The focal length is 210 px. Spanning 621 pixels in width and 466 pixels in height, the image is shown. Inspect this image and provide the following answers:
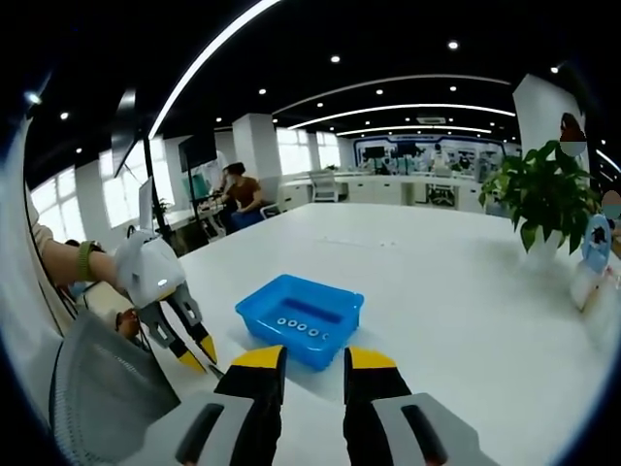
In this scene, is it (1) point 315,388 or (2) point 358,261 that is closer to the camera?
(1) point 315,388

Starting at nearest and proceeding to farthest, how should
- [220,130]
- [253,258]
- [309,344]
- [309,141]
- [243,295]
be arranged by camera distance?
[309,344] < [243,295] < [253,258] < [220,130] < [309,141]

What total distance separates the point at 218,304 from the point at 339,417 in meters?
0.329

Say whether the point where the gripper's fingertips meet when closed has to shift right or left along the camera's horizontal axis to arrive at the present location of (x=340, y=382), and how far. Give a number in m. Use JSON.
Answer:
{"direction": "right", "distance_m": 0.029}

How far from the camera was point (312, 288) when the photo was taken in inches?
13.18

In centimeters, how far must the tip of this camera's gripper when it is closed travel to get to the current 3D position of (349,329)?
15.4

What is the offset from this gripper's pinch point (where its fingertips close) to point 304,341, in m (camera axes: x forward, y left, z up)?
(0.155, 0.018, -0.075)

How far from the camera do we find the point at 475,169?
2.193 m

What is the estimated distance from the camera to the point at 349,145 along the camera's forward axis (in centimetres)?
554.1

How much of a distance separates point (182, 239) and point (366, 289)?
8.961 ft

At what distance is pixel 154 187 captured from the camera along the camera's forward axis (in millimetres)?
705

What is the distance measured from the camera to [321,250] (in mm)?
592

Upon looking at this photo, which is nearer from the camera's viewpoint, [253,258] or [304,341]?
[304,341]

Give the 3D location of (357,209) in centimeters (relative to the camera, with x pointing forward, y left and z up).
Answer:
(103.5, -23.0, 20.5)

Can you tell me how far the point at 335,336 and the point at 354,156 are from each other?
6.281 m

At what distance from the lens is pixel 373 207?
1.043m

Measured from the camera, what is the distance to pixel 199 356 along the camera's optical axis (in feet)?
0.838

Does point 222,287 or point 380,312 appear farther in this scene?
point 222,287

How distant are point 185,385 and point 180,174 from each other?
4.617 m

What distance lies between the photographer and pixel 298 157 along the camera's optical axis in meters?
5.558

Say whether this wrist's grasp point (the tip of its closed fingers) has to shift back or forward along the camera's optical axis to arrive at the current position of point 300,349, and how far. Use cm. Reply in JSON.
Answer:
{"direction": "forward", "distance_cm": 10.1}

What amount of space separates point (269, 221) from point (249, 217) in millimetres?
1282

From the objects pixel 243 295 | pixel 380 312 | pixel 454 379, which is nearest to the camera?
pixel 454 379

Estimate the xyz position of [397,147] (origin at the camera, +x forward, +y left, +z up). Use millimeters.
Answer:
(4846, -2336, 2825)

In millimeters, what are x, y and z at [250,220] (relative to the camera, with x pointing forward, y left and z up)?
(2190, 697, 308)

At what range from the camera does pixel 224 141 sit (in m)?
4.140

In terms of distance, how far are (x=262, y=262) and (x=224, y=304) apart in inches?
7.69
